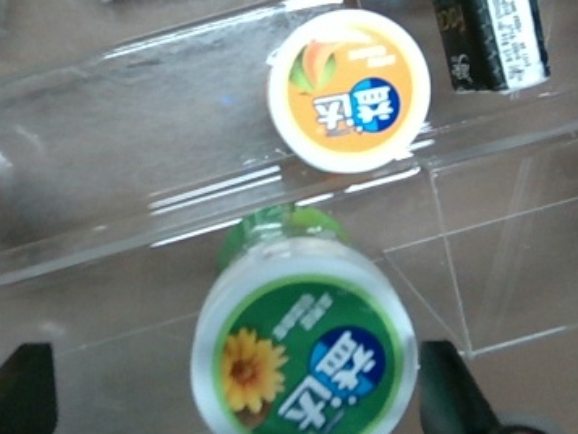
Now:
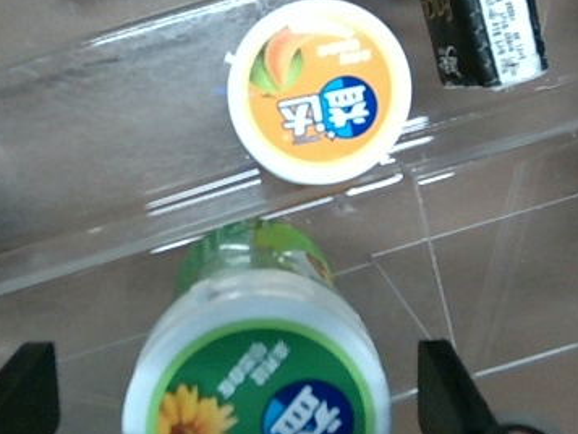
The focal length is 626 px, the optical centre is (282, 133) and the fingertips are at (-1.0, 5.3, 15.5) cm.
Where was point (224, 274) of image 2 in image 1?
[273, 241]
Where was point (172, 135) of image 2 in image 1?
[207, 132]
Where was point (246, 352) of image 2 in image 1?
[296, 302]
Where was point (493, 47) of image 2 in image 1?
[501, 56]
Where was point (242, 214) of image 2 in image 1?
[271, 202]
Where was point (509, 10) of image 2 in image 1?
[516, 23]
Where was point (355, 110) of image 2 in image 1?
[380, 108]
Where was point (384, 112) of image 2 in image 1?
[406, 110]
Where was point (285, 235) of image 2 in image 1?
[316, 217]
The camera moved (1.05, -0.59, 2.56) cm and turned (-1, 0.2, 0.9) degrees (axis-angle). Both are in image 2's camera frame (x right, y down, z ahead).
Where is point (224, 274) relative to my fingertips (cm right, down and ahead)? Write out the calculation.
Same point in image 1: (273, 241)
Lens distortion: small
With the camera's turn undone = (273, 241) rotated by (1, -0.2, -0.9) degrees = (272, 230)
Disparity in x = 272 - 224 = 48 px
Pixels from centre = 272 - 282 = -10 px
Depth = (focal length × move right - pixels from centre × move ahead) / disparity = (626 × 1.05 - (-10) × 2.56) / 48 = (657.3 - (-25.6)) / 48 = 682.9 / 48 = 14.2 cm
Right of the camera = (x - centre x) × depth / focal length = (224 - 282) × 14.2 / 626 = -1.3 cm
Down from the camera = (y - centre y) × depth / focal length = (274 - 133) × 14.2 / 626 = 3.2 cm
From the fingertips = (right, down, depth) - fingertips = (-1.3, 3.2, 14.2) - (-1.0, 5.3, 15.5) = (-0.3, -2.1, -1.3) cm
Between the fingers? no
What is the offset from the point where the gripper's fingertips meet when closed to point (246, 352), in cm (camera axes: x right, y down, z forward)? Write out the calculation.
Same point in image 1: (296, 302)
Lens distortion: small
With the camera's turn undone = (296, 302) rotated by (1, -0.2, -0.9) degrees = (296, 290)
Disparity in y = 290 - 352 = -62 px
Pixels from centre = 290 - 133 = 157 px
Depth = (focal length × move down - pixels from centre × move ahead) / disparity = (626 × (-0.59) - 157 × 2.56) / (-62) = (-369.34 - 401.92) / (-62) = -771.26 / (-62) = 12.4 cm
Right of the camera = (x - centre x) × depth / focal length = (246 - 282) × 12.4 / 626 = -0.7 cm
Down from the camera = (y - centre y) × depth / focal length = (352 - 133) × 12.4 / 626 = 4.3 cm
From the fingertips = (right, down, depth) - fingertips = (-0.7, 4.3, 12.4) - (-1.0, 5.3, 15.5) = (0.3, -1.0, -3.1) cm
Between the fingers? maybe
